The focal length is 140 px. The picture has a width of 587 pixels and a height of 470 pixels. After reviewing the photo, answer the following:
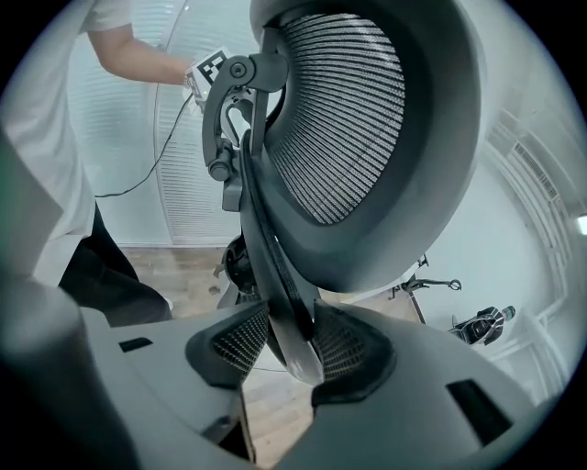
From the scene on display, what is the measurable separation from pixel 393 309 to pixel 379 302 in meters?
0.414

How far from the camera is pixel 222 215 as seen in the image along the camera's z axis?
954 millimetres

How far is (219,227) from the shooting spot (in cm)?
101.0

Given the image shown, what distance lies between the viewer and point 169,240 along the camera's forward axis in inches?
32.20

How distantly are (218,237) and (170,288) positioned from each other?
541 mm

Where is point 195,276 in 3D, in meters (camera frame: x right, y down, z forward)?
(-0.729, 0.330, 0.881)

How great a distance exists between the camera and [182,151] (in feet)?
1.715

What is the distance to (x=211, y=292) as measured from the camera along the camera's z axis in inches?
34.65

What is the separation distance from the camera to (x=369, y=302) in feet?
5.267

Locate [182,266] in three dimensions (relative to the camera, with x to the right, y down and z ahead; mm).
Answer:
(-840, 257, 861)

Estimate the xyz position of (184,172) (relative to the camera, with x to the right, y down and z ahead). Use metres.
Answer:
(-0.590, -0.327, 0.602)

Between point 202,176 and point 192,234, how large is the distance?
1.559 feet

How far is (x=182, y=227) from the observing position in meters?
0.835

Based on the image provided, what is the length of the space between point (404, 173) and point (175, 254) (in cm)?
129.6

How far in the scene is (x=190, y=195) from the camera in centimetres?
71.9

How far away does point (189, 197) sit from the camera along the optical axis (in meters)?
0.725
